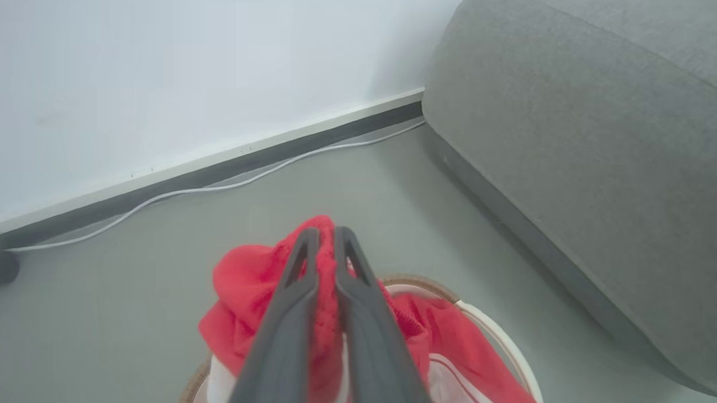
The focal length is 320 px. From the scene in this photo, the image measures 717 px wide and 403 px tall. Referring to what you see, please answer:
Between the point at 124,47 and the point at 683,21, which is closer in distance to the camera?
the point at 683,21

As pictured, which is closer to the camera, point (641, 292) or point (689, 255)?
point (689, 255)

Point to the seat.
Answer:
(604, 126)

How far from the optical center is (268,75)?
1.743 ft

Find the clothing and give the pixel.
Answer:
(254, 290)

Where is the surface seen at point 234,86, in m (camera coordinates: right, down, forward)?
(-0.201, -0.188, 0.516)

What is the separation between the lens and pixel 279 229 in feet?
1.831

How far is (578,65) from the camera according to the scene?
0.340 metres

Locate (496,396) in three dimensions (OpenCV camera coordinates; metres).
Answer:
(0.114, 0.161, 0.264)

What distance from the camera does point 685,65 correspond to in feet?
0.924

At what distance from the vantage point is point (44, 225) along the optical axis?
50.2 centimetres

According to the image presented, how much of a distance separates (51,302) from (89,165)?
228 millimetres

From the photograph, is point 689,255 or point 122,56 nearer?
point 689,255

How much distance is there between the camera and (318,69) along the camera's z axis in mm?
570

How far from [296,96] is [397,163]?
0.786 ft

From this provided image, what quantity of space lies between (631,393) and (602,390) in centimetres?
4.0

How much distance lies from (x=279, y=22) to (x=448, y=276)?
46.8cm

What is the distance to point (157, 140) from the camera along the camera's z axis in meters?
0.514

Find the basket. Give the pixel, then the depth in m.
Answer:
(498, 337), 0.289 m

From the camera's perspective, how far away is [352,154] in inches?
27.12
